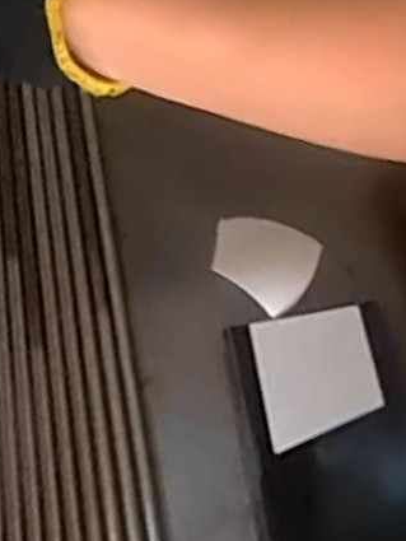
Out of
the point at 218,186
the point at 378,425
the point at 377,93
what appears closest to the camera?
the point at 377,93

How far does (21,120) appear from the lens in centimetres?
58.2

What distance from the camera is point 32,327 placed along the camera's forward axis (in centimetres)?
55.6

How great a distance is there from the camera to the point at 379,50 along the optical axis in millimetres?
347

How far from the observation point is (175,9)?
15.04 inches

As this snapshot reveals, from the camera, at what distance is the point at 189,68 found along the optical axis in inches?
15.76

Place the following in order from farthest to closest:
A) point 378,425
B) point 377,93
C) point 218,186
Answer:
point 218,186 → point 378,425 → point 377,93

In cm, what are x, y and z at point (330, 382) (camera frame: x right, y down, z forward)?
(7.2, 6.3, 52.8)

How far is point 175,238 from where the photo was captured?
57.4 centimetres

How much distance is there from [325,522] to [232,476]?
0.182ft

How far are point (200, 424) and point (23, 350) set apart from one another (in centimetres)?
11.2

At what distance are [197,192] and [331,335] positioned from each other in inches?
4.77

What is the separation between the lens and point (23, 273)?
56.7 cm

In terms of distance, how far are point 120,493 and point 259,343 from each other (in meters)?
0.112

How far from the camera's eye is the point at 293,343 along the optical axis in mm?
534

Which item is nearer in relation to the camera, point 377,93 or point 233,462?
point 377,93

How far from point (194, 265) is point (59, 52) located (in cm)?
19.8

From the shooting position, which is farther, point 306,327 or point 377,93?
point 306,327

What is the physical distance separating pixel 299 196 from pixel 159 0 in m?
0.209

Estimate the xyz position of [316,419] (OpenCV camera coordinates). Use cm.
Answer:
(6.3, 8.3, 52.4)

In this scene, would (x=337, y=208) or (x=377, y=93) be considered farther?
(x=337, y=208)

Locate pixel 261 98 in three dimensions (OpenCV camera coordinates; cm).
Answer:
(2.5, -7.4, 39.5)

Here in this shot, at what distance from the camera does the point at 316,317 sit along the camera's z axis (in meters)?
0.541
